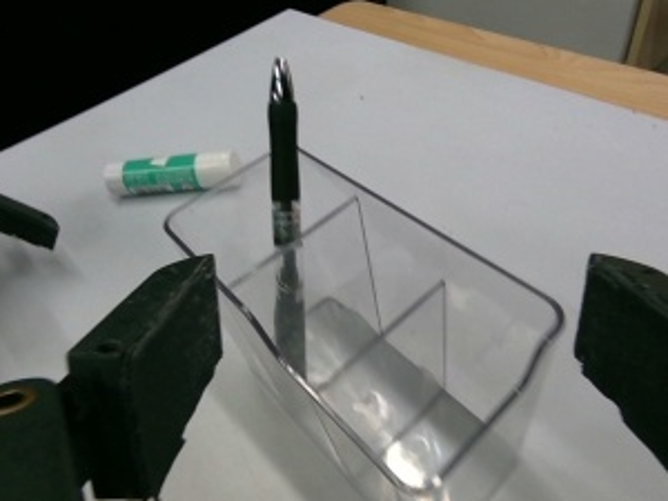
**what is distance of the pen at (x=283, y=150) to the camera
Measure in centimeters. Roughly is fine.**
Its depth is about 19 centimeters.

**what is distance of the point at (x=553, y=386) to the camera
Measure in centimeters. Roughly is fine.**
Its depth is about 21 centimeters.

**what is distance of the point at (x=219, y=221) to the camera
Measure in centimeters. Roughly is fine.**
Its depth is about 19 centimeters.

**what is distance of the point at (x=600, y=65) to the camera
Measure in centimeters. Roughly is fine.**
Its depth is about 41 centimeters.

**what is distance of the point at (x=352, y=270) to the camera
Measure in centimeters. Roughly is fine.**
Its depth is about 20 centimeters.

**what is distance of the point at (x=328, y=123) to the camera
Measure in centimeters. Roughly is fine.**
Its depth is about 39 centimeters.

